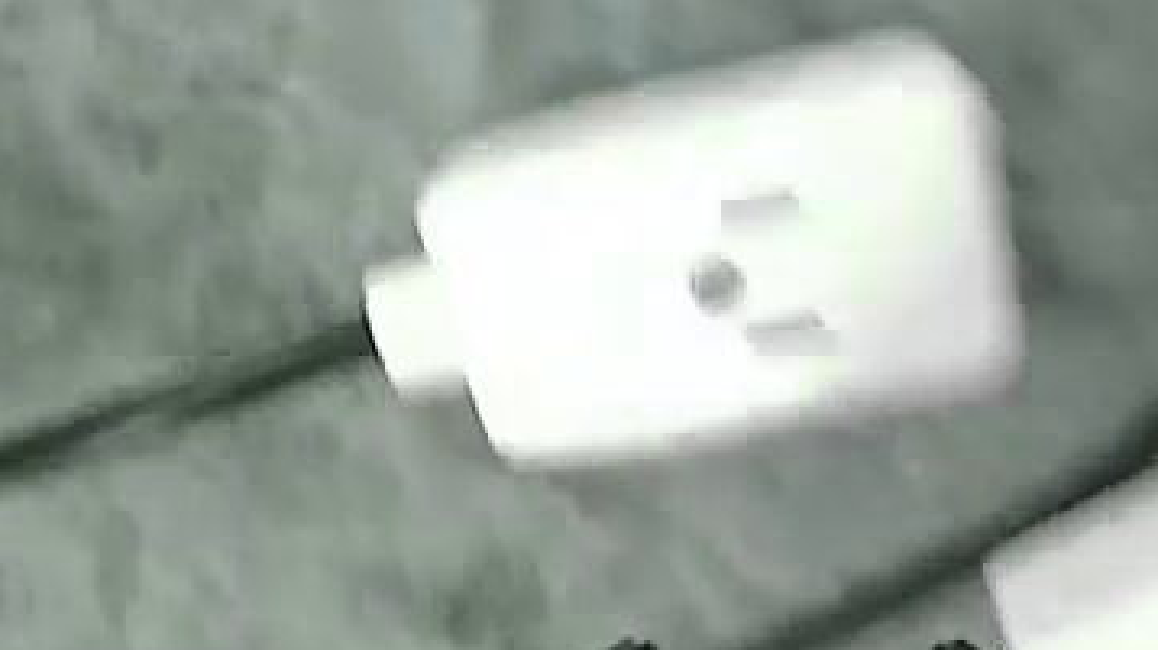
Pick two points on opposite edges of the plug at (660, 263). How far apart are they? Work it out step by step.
Actual size ≈ 6.1 cm
Edges: (367, 315), (1004, 203)
Size in the image = sqrt((1004 - 367)^2 + (315 - 203)^2) = 647 px
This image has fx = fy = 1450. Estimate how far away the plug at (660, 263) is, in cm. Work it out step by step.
Distance = focal length * actual size / size in the image = 1450 * 6.1 / 647 = 13.7 cm
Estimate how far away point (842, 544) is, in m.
0.17
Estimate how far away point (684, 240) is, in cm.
13.3
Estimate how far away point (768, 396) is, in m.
0.14
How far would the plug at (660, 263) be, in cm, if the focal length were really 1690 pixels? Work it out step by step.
Distance = focal length * actual size / size in the image = 1690 * 6.1 / 647 = 15.9 cm
